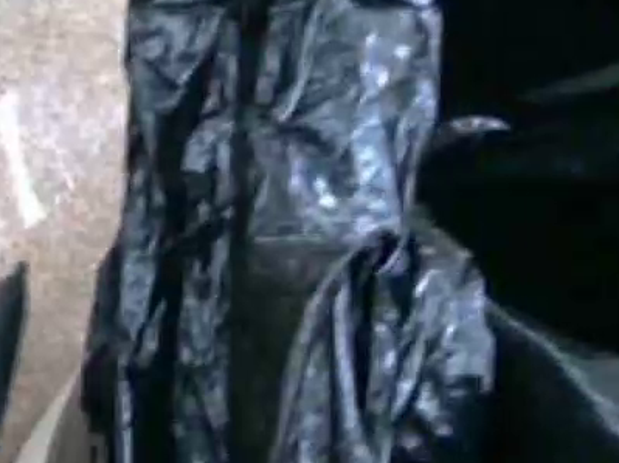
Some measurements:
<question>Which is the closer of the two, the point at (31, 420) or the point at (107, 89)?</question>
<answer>the point at (31, 420)</answer>
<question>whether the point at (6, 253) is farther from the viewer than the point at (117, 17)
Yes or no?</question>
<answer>no</answer>
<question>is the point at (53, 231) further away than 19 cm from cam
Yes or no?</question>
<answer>yes</answer>
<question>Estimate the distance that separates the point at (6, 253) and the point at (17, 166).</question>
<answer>about 3.7 cm</answer>
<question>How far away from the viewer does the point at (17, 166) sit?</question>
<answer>about 36.9 cm</answer>
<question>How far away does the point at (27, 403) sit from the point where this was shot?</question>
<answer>about 34.1 cm</answer>
